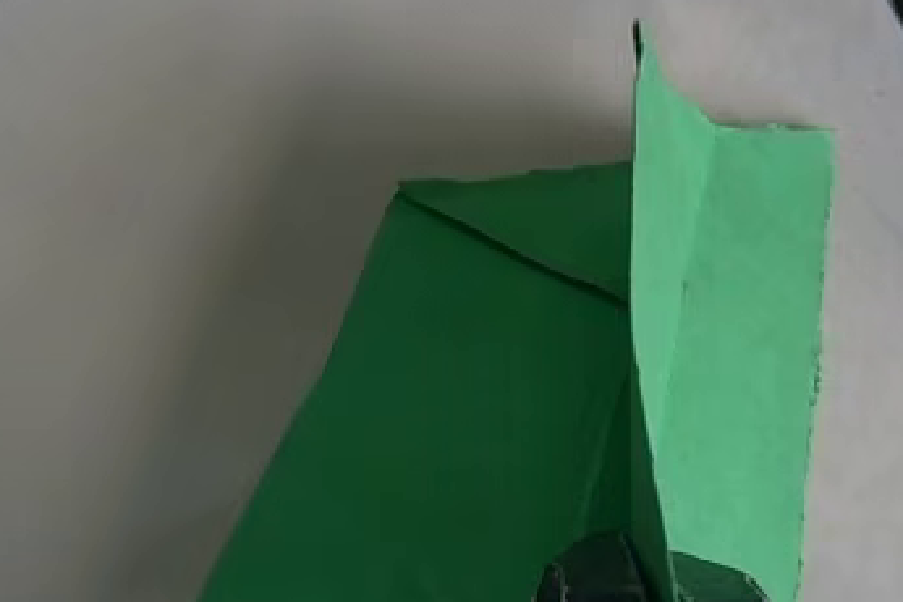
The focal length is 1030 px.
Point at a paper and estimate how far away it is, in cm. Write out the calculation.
Location: (577, 354)
Edges: (339, 335), (798, 558)
Apparent size = √((798 − 339)² + (558 − 335)²) = 510 px
Real size ≈ 7.1 cm
Depth = focal length × real size ÷ apparent size = 1030 × 7.1 ÷ 510 = 14.3 cm
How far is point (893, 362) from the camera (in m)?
0.180
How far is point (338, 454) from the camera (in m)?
0.119
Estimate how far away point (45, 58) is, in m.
0.125
